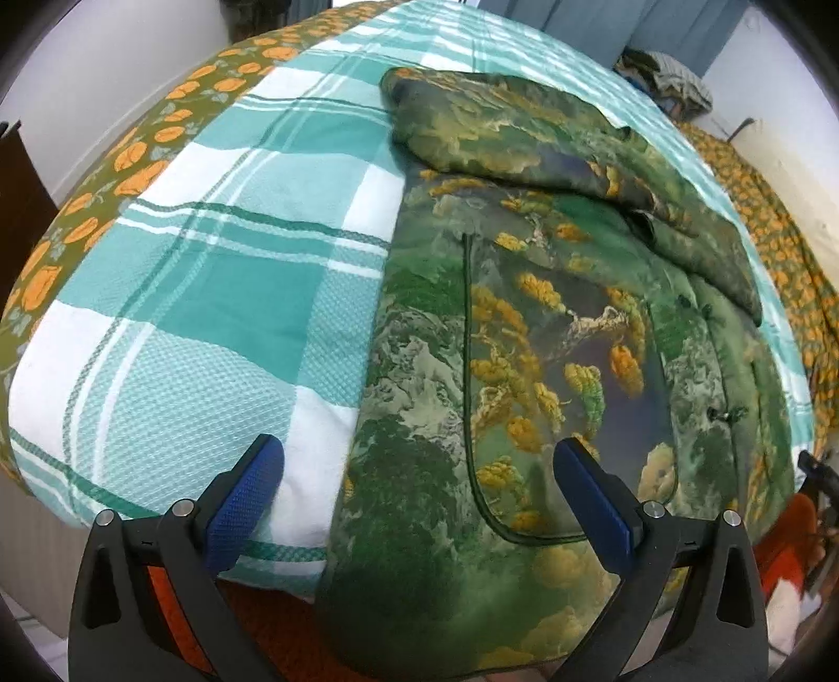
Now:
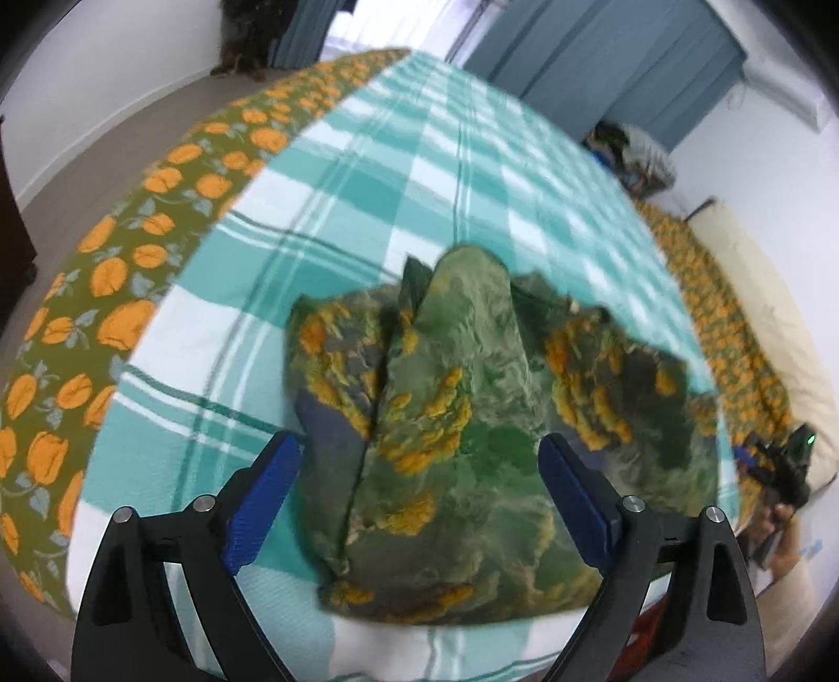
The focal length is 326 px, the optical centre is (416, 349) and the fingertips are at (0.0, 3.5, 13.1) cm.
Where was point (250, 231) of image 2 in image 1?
[264, 103]
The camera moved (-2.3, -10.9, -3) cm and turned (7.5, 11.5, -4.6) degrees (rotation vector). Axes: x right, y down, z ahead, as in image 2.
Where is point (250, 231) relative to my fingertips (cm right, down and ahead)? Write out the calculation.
Match in image 1: (264, 103)
Lens distortion: too large to triangulate
Depth ≈ 23.1 cm
Right of the camera ≈ -13.7 cm
Down from the camera ≈ -9.8 cm
From the fingertips = (right, down, depth) - fingertips = (-13.7, -9.8, 23.1) - (0.0, 3.5, 13.1) = (-13.7, -13.3, 10.0) cm
Would the fingertips close on that exact spot? no
